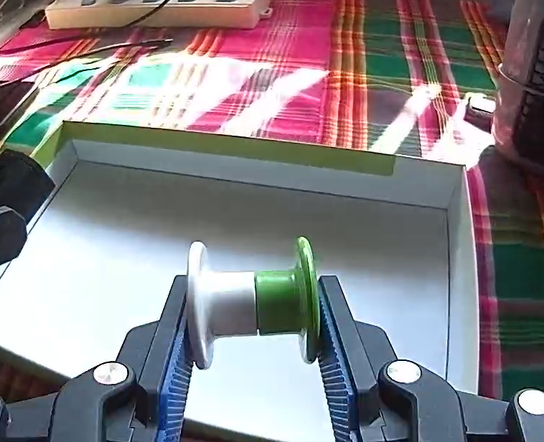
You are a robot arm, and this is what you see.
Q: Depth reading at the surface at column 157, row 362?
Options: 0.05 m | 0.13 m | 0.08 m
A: 0.08 m
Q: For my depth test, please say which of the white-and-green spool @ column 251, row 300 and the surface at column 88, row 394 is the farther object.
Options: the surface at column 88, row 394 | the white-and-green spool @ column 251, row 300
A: the white-and-green spool @ column 251, row 300
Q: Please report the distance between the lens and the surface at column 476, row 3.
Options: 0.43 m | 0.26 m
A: 0.43 m
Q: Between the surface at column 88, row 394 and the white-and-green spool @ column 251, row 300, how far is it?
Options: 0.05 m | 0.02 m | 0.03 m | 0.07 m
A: 0.05 m
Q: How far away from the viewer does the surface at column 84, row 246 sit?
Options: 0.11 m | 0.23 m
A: 0.23 m
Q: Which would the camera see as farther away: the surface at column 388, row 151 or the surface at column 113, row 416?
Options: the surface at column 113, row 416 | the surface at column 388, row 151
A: the surface at column 388, row 151
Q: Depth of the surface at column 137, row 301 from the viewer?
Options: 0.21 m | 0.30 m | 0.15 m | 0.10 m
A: 0.21 m
